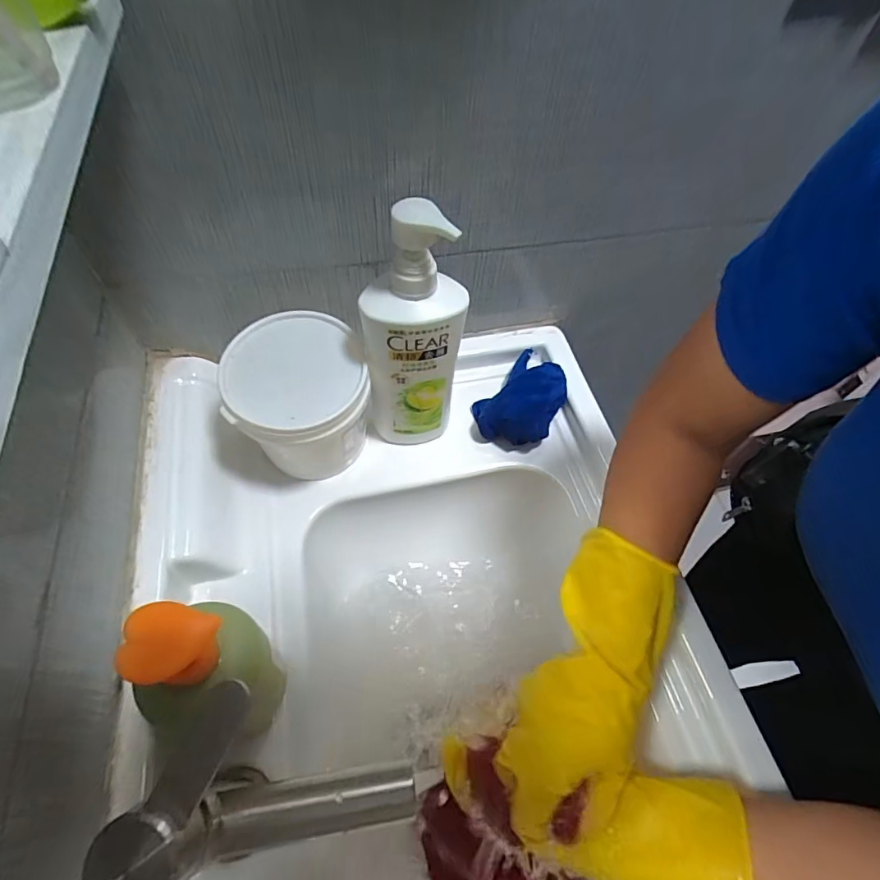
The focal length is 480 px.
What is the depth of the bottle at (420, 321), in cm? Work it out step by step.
Endpoints: (412, 197), (412, 444)
Actual size ~ 21.8 cm
Apparent size = 444 - 197 = 247 px
Depth = focal length * actual size / apparent size = 480 * 21.8 / 247 = 42.4 cm
